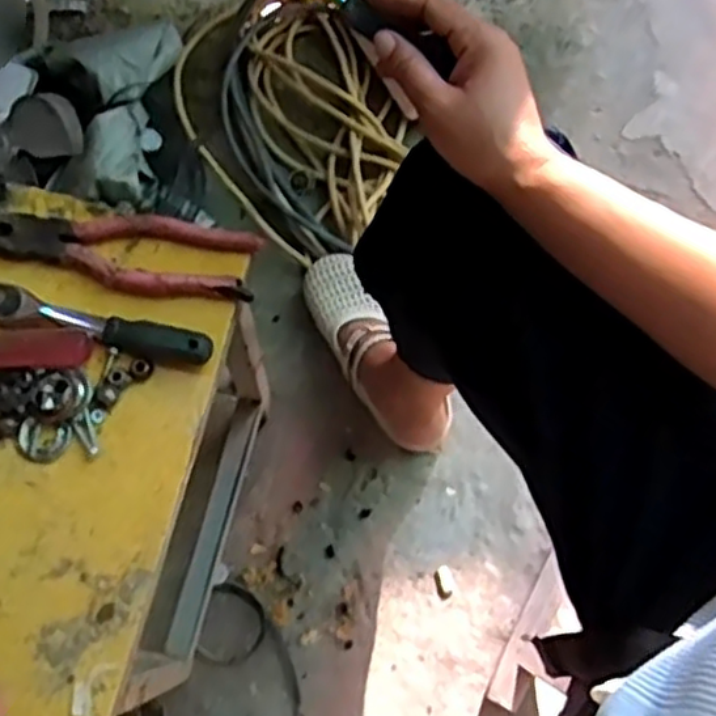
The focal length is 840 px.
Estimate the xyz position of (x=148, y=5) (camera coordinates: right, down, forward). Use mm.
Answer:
(-298, -501, 1192)

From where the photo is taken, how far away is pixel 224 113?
105.9 centimetres

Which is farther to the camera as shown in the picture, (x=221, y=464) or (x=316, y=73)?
(x=316, y=73)

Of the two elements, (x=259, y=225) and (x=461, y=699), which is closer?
(x=461, y=699)

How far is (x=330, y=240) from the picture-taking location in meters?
1.021

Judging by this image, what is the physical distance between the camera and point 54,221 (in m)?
0.567

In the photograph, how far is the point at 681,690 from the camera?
14.23 inches

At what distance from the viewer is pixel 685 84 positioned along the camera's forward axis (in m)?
1.108

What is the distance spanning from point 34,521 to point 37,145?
55.6cm

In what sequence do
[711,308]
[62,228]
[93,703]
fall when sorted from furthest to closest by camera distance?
1. [62,228]
2. [93,703]
3. [711,308]

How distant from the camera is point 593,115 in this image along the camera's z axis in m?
1.073

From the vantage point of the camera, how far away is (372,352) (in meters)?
0.916

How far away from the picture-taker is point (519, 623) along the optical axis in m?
0.901

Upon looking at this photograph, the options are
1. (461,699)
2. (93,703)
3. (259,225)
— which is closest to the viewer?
(93,703)

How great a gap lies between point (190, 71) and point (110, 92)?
138 mm

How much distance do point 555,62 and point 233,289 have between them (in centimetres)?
75.4

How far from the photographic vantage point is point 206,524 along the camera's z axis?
0.888 metres

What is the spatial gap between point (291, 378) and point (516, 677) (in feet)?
1.330

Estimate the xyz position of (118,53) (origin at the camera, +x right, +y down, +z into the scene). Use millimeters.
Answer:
(-284, -362, 998)

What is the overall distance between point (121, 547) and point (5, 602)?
0.070 m

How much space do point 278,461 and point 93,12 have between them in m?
0.664

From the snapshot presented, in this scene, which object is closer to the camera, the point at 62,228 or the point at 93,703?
the point at 93,703

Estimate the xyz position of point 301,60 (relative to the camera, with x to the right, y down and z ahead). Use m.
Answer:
(-0.072, -0.383, 1.073)
